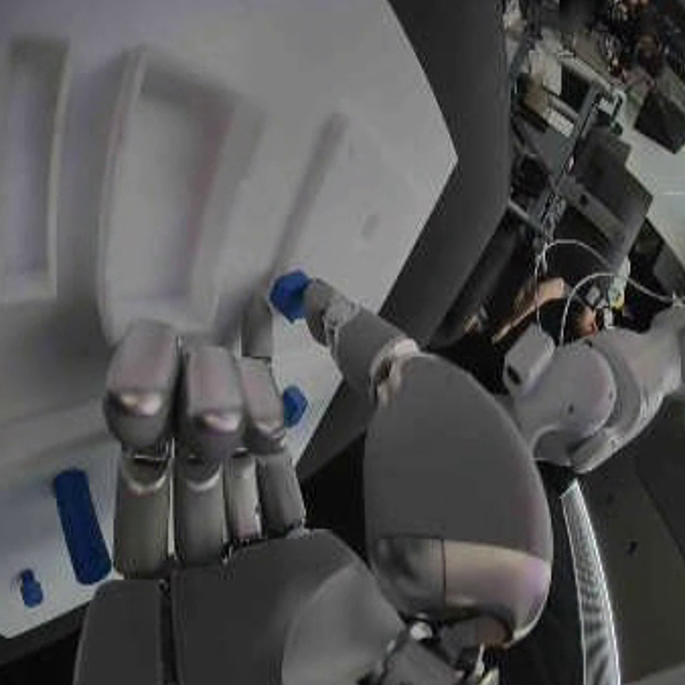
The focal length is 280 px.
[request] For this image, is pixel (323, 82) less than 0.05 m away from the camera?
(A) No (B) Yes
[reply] A
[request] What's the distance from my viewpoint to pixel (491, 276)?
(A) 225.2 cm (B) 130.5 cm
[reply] B
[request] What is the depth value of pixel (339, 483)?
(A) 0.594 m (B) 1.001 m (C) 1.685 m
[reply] B
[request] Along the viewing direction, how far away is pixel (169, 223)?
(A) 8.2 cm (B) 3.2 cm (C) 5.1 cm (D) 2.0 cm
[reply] A
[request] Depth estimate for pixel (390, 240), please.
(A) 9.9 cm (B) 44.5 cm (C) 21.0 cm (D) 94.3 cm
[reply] C
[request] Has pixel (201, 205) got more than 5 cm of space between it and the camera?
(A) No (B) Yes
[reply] B
